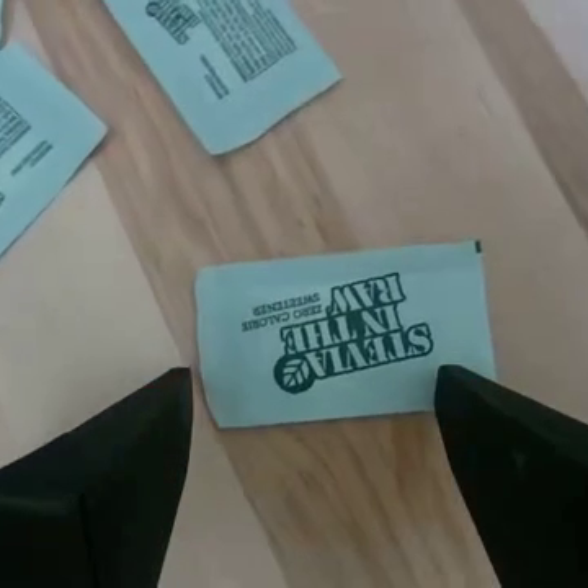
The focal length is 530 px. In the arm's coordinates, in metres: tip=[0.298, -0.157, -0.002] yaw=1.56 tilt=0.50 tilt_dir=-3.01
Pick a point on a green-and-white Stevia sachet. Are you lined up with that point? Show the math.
Green-and-white Stevia sachet: pixel (330, 329)
Where the gripper would land: (319, 390)
Error right in the picture ≈ 0.003 m
Error up in the picture ≈ 0.014 m
Picture right, in the arm's axes = (cos(yaw), sin(yaw)) = (cos(1.56), sin(1.56)) = (0.011, 1.000)
Picture up, in the arm's axes = (-sin(yaw), cos(yaw)) = (-1.000, 0.011)
Move = error right × picture right + error up × picture up = 0.003 × (0.011, 1.000) + 0.014 × (-1.000, 0.011) = (-0.014, 0.003) m
New position = tip + move = (0.298, -0.157) + (-0.014, 0.003) = (0.284, -0.154) m
Distance to move = √((-0.014)² + 0.003²) = 0.014 m
Lined up (within 0.02 m)? 0.014 < 0.02, so yes
